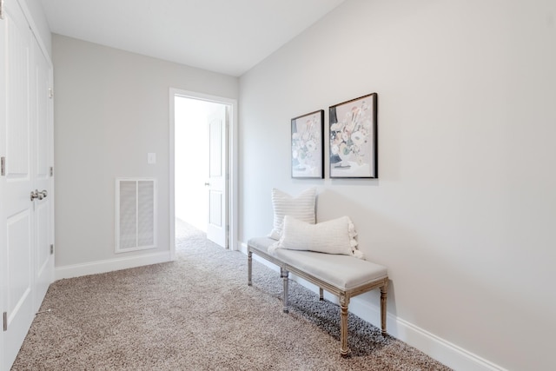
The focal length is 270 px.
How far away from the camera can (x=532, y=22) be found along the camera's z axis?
117cm

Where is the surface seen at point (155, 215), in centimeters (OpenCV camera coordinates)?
(-140, 35, 308)

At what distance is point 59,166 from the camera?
8.45 feet

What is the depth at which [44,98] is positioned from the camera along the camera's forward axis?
2250mm

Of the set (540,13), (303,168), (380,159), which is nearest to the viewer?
(540,13)

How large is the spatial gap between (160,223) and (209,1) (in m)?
2.29

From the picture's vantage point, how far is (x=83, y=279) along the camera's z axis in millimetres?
2588

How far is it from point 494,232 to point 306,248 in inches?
44.1

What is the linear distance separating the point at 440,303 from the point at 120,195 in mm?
2994

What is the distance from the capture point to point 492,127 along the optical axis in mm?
1288

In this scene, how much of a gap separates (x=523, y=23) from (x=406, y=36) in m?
0.58

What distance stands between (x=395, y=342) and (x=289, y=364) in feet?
2.27

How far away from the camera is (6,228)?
136 centimetres

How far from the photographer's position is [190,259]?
3215 millimetres

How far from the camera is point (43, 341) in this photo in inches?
63.5

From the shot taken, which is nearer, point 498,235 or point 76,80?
point 498,235

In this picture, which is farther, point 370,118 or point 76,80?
point 76,80

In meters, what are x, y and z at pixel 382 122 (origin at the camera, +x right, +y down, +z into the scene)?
(0.69, -0.42, 1.77)

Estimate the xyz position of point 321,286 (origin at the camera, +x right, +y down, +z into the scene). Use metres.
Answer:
(0.27, 0.62, 1.66)

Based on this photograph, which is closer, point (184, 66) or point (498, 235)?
point (498, 235)

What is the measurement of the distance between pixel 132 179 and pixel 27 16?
160 cm

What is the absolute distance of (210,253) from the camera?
11.4 ft

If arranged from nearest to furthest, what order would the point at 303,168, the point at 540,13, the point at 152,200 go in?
1. the point at 540,13
2. the point at 303,168
3. the point at 152,200
